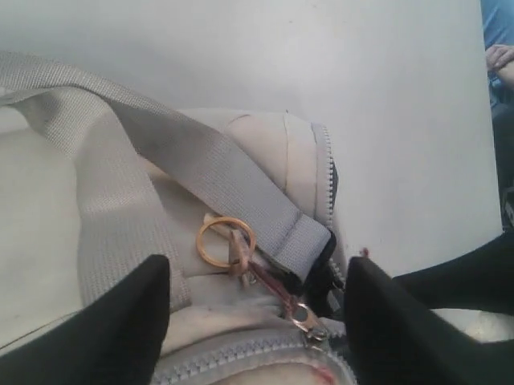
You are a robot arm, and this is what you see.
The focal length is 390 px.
If the gripper were to line up with the bag seen at [113, 176], would it shift left or right? left
How far ahead along the tool axis is the wide grey webbing strap seen at [201, 158] from the TCP? 106 millimetres
Please state the horizontal and vertical adjustment that aligns the gripper's axis with the wide grey webbing strap seen at [201, 158]. 32 millimetres to the left and 4 millimetres up
What's the camera's distance to the bag seen at [113, 176]? 196 millimetres
